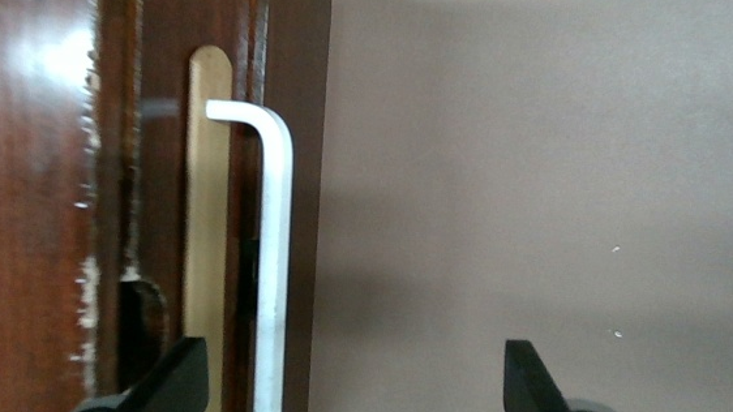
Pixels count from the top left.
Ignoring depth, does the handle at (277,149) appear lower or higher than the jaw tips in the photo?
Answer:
Higher.
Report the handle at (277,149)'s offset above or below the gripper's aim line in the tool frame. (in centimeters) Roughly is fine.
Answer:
Up by 7 cm.
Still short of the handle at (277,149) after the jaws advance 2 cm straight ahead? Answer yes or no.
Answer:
Yes.
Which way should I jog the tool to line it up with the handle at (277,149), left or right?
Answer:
Left.
